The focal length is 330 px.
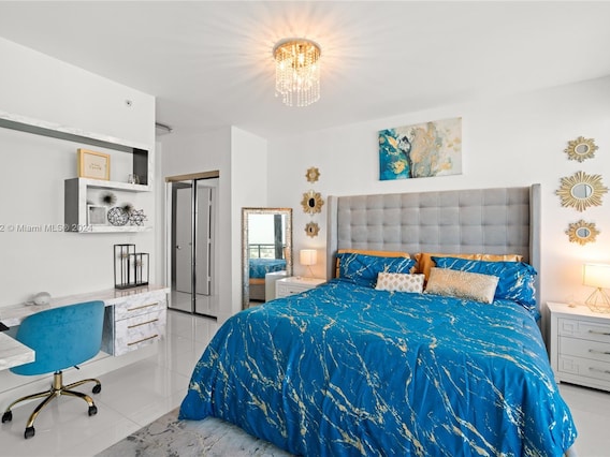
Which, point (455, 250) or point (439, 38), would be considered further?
point (455, 250)

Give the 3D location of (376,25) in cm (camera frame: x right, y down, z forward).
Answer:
(48, -136, 223)

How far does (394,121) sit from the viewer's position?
4.05 m

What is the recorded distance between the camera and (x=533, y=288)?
3.00 meters

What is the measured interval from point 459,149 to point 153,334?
3.60m

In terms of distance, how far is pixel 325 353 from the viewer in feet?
6.31

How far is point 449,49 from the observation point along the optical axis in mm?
2567

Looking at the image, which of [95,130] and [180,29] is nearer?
[180,29]

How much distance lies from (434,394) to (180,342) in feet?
9.94

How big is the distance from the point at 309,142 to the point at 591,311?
353 centimetres

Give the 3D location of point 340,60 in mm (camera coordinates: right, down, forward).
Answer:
(288, -1352, 2688)

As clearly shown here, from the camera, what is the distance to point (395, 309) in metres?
2.53

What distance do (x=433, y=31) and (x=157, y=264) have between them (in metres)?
4.73

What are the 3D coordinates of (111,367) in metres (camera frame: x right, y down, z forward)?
(-1.78, 1.28, 3.03)

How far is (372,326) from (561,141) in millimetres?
2737

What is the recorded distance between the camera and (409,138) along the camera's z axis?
3947 mm

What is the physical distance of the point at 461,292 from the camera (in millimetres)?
2928

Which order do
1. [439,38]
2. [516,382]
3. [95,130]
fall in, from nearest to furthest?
[516,382] < [439,38] < [95,130]

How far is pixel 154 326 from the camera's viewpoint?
2.93m

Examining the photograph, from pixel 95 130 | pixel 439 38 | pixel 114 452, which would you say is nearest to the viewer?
pixel 114 452

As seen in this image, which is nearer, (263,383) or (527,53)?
(263,383)

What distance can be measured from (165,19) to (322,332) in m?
2.24

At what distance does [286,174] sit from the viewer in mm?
4867
